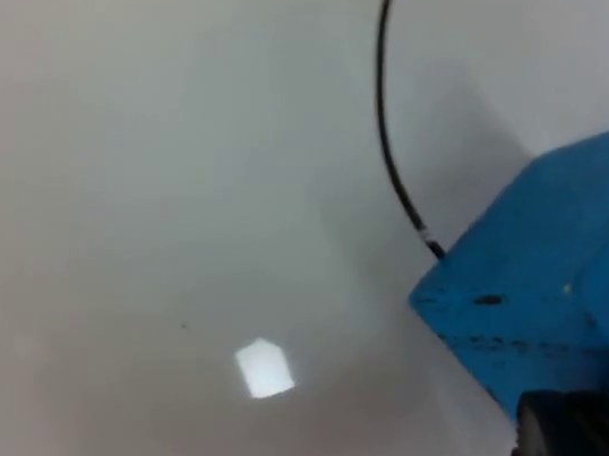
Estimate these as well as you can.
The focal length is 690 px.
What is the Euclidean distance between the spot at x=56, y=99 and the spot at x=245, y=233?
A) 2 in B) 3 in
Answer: A) 2 in
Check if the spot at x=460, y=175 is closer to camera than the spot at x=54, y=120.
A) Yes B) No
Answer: B) No
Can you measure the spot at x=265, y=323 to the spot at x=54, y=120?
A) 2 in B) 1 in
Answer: A) 2 in
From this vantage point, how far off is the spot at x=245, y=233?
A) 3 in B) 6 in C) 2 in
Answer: B) 6 in
